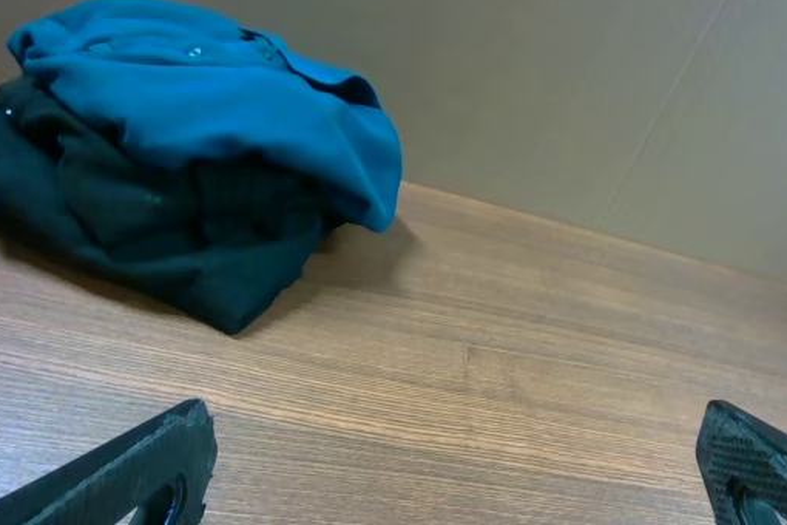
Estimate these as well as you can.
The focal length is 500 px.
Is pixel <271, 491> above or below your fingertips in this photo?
below
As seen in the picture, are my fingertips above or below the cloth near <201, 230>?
below
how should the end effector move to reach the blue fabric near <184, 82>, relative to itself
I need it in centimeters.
17.8 cm left, 2.7 cm up, 26.3 cm forward
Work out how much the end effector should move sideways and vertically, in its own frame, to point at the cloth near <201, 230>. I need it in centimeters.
16.9 cm left, 6.1 cm down
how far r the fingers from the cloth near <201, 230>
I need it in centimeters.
28.9 cm
